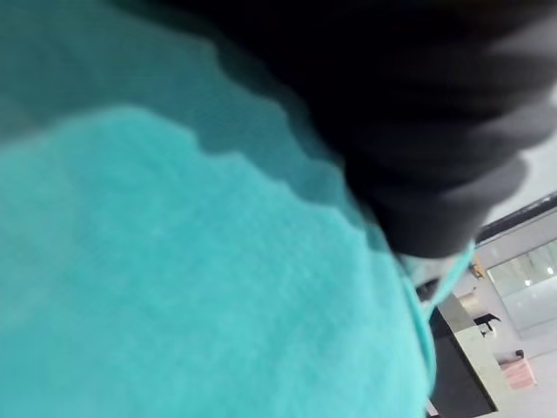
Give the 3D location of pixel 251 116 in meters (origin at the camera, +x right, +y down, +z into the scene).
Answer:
(-0.009, -0.026, 0.068)

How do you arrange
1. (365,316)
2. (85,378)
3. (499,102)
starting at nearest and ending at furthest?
(85,378)
(365,316)
(499,102)

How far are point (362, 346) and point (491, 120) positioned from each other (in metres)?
0.092

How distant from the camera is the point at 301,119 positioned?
0.243 ft

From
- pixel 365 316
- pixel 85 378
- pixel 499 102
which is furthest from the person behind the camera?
pixel 499 102

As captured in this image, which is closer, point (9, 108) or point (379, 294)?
point (9, 108)

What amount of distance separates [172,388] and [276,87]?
0.258 ft

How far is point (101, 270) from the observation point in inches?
2.01

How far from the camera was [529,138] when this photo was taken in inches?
4.00

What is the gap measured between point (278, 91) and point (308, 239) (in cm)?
4.4

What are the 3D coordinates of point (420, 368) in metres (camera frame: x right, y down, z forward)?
(0.041, 0.047, 0.082)

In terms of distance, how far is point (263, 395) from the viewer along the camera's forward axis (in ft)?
0.198

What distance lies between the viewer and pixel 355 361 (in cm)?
6.9

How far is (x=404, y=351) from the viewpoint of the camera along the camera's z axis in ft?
0.250

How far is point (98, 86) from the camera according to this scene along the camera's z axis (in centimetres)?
5.7

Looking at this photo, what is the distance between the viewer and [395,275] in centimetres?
8.0

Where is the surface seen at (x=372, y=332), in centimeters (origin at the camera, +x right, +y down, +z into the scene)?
(2.3, 3.1, 7.1)

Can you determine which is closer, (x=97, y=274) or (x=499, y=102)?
(x=97, y=274)

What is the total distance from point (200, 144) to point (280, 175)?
2.0 centimetres

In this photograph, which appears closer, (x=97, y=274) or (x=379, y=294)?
(x=97, y=274)

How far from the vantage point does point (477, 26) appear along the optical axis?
7.8 centimetres

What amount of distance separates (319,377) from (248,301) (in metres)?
0.028

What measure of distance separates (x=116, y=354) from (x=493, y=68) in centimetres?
12.7
